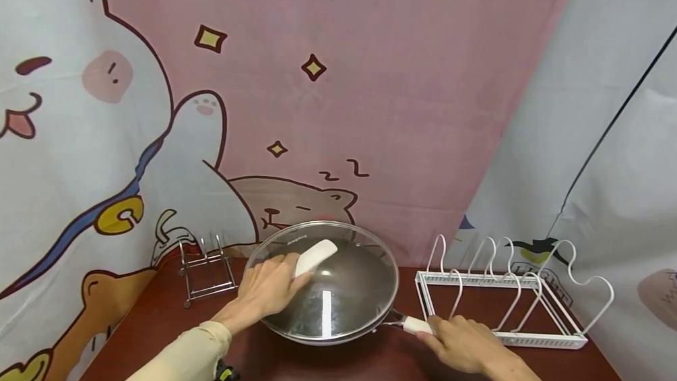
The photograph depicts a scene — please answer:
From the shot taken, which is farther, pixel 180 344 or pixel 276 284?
pixel 276 284

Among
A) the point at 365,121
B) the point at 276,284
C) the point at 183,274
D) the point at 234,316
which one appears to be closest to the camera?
the point at 234,316

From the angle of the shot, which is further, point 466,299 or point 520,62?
point 466,299

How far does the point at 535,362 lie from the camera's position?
2.076 feet

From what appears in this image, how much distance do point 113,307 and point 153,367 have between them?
1.235 ft

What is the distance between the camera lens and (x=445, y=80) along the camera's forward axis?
1.753 feet

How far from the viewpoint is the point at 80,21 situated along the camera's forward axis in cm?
45.2

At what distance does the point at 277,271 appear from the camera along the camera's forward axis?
0.52m

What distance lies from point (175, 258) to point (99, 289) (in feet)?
0.68

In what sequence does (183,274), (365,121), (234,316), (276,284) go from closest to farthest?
1. (234,316)
2. (276,284)
3. (365,121)
4. (183,274)

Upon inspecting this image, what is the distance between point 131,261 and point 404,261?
0.64 m

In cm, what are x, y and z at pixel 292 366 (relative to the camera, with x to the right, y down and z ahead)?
(-8.9, 37.4, 59.0)

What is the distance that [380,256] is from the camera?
2.531 feet

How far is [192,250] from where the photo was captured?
2.786 ft

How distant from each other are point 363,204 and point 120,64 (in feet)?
1.75

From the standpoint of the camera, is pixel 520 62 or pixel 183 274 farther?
pixel 183 274

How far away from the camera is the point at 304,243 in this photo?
76.0 cm

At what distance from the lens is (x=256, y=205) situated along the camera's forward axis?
733 mm

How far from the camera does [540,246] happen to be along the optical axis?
776 millimetres

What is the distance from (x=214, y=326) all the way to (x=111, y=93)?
0.45m

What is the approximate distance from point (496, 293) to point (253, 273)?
24.94 inches

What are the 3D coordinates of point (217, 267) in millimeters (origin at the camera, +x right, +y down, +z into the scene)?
(-294, 209, 761)

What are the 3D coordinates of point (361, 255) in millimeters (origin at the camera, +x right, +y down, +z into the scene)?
(55, 175, 758)
